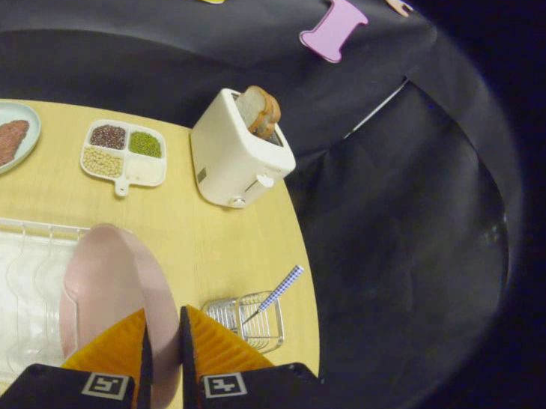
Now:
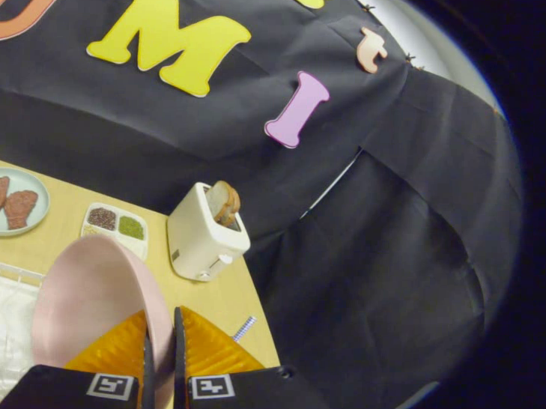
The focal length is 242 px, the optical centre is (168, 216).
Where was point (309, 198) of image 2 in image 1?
[353, 119]
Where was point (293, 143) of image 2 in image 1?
[335, 57]
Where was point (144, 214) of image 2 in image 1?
[160, 128]
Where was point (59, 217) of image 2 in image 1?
[54, 143]
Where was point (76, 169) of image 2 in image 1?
[78, 90]
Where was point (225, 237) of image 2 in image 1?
[263, 152]
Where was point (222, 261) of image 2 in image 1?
[260, 183]
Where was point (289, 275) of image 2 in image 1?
[330, 205]
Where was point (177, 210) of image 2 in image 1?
[201, 122]
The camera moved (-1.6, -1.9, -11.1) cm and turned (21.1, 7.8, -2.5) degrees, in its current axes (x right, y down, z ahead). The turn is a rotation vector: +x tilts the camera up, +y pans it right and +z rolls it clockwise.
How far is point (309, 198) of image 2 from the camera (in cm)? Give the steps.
Same point in image 1: (353, 119)
Lens distortion: too large to triangulate
Depth: about 89.5 cm
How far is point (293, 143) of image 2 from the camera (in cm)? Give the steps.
Same point in image 1: (335, 57)
Lens distortion: too large to triangulate
Depth: about 71.8 cm
